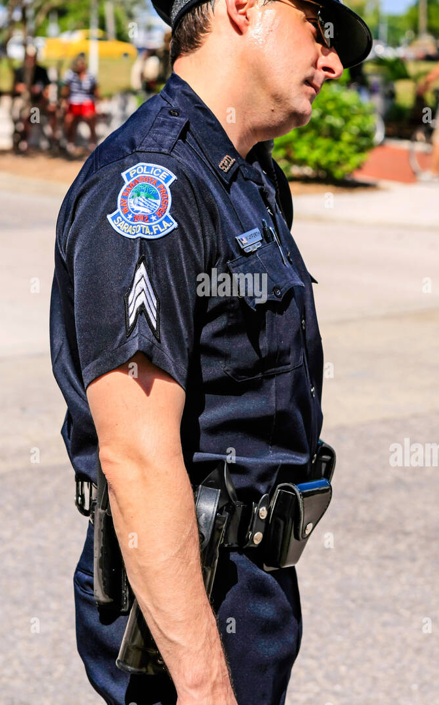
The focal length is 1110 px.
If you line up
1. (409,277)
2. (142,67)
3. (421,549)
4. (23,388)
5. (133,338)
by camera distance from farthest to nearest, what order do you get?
(142,67) > (409,277) > (23,388) > (421,549) > (133,338)

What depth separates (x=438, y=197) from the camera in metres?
14.8

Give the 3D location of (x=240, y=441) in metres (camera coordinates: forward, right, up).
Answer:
(1.90, 0.04, -0.15)

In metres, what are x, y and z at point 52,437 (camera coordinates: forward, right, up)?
(5.88, -0.88, -0.45)

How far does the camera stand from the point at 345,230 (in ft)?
42.6

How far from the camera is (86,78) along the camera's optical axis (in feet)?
61.9

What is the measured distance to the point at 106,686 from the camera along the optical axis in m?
2.07

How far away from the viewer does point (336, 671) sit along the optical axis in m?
3.67

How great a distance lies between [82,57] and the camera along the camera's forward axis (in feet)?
63.1

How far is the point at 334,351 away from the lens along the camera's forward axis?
762cm

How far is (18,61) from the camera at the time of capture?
51.7m

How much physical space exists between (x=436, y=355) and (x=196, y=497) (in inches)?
234

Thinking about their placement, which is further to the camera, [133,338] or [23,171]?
[23,171]

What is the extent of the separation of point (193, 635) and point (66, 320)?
1.97 feet

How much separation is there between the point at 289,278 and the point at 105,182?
387mm

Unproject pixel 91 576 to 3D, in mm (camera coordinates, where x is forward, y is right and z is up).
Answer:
(2052, -236, -411)

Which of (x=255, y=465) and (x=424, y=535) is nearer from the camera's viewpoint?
(x=255, y=465)

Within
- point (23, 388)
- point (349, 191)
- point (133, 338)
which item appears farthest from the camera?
point (349, 191)

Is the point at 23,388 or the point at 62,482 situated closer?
the point at 62,482

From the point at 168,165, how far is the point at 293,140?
14.1m

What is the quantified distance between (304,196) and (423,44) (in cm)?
5153

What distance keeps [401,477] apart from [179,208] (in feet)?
12.6

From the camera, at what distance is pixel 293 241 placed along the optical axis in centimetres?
218
